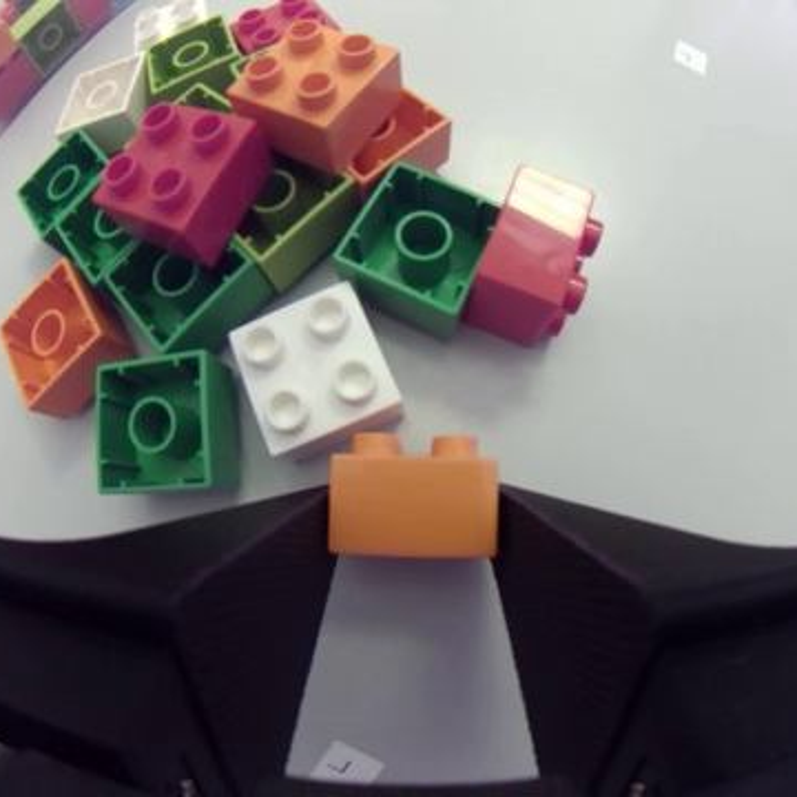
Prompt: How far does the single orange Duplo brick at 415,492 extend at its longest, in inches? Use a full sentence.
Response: The real-world length of the single orange Duplo brick at 415,492 comes to approximately 1.2 in.

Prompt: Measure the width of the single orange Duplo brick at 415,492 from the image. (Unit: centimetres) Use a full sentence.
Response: The true width of the single orange Duplo brick at 415,492 is 1.9 cm.

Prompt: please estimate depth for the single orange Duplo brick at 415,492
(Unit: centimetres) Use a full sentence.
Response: Looking through the camera, the single orange Duplo brick at 415,492 is about 9.1 cm away.

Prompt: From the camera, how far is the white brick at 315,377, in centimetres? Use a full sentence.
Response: The camera sees the white brick at 315,377 at a depth of 10.9 cm.

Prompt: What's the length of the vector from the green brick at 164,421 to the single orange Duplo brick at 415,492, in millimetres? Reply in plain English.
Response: Straight-line distance, the green brick at 164,421 to the single orange Duplo brick at 415,492: 67 mm.

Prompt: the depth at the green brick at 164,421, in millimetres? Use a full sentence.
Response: In camera coordinates, the green brick at 164,421 has a depth of 115 mm.

